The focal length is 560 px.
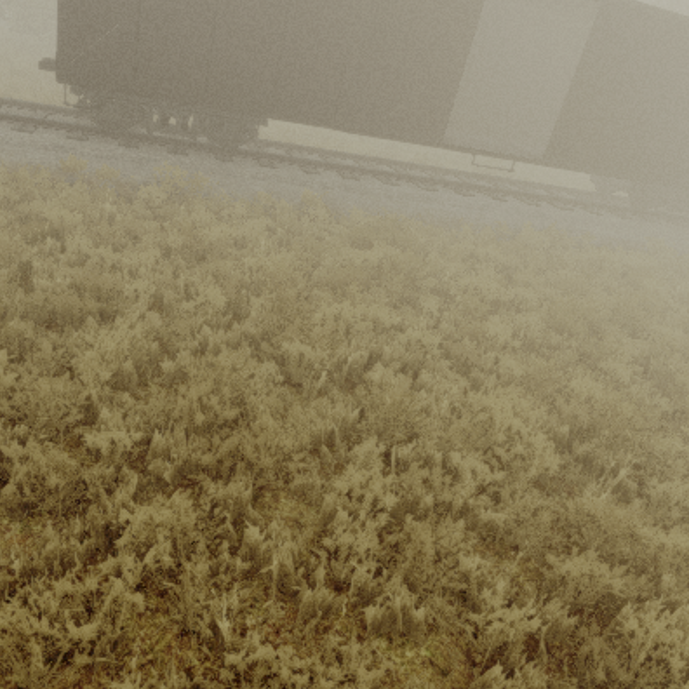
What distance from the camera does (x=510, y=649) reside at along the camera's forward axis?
3.85m

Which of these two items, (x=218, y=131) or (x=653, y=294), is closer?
(x=653, y=294)

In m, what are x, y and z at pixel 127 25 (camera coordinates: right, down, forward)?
(-3.88, -5.70, 9.31)

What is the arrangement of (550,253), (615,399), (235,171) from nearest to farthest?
(615,399) < (235,171) < (550,253)

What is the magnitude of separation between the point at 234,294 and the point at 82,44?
6.11 meters

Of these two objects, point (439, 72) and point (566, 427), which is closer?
point (566, 427)

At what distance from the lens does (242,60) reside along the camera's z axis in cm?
1020

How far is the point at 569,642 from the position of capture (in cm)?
434

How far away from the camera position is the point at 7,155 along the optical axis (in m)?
9.37

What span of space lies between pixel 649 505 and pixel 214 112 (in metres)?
10.1

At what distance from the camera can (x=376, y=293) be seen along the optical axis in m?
8.50

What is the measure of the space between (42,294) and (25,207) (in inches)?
113

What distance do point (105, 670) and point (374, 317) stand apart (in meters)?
4.87

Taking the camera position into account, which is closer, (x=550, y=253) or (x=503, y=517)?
(x=503, y=517)

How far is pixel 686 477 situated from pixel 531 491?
2.01 metres

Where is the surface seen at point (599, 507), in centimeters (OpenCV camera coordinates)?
(225, 143, 525)

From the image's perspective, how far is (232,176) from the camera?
37.2 feet

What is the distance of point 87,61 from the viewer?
9.42 metres

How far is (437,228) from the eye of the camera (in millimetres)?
11928

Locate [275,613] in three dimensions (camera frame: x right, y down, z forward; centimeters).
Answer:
(-47, 177, 381)

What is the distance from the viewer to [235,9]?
31.9 ft

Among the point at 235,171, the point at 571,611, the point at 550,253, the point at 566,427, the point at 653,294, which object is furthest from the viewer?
the point at 550,253

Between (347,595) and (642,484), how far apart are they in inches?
150
